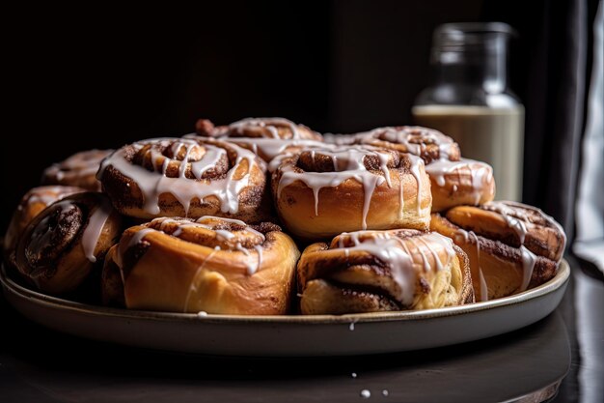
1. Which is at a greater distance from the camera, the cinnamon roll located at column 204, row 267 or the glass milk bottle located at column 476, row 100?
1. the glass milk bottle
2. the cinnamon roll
1
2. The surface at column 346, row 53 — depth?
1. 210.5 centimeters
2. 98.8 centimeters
2
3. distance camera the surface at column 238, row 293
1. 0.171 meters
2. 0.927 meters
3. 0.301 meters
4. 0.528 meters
4
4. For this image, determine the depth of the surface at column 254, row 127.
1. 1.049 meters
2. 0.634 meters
2
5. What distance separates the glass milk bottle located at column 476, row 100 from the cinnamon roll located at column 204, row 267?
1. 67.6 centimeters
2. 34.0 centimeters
2
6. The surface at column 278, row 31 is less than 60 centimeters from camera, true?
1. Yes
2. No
2
